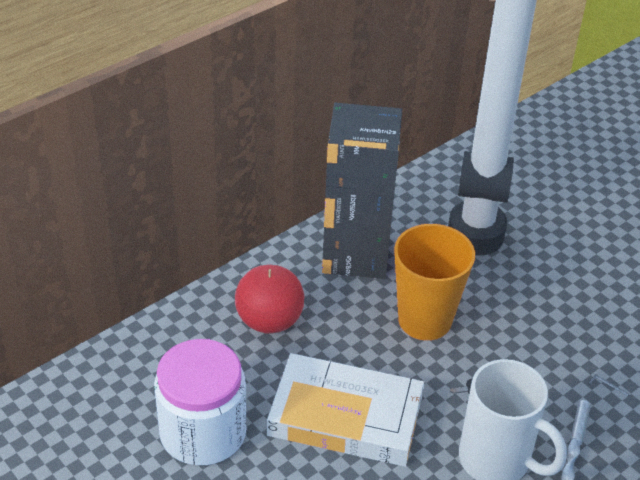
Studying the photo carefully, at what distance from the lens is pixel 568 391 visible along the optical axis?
4.118 feet

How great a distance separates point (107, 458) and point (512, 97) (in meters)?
0.56

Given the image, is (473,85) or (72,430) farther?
(473,85)

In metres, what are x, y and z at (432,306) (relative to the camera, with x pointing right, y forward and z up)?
(0.120, 1.250, -0.071)

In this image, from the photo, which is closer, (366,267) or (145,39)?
(366,267)

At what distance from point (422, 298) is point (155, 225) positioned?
55.5 centimetres

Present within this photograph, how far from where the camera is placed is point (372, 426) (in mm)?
1180

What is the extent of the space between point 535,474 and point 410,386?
0.502ft

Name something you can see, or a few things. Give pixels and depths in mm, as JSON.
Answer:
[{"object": "jar", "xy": [201, 402], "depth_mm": 1104}, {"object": "box", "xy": [360, 189], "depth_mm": 1270}]

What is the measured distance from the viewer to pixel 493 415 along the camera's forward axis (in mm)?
1095

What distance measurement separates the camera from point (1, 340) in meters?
1.59

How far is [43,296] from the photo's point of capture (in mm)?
1600

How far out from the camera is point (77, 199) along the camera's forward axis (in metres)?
1.54

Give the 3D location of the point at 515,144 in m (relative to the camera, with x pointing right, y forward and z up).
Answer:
(0.257, 1.546, 0.126)

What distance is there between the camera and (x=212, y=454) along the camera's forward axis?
1158 mm

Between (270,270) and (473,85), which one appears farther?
(473,85)

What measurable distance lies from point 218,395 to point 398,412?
196 mm

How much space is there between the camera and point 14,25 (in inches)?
123.49
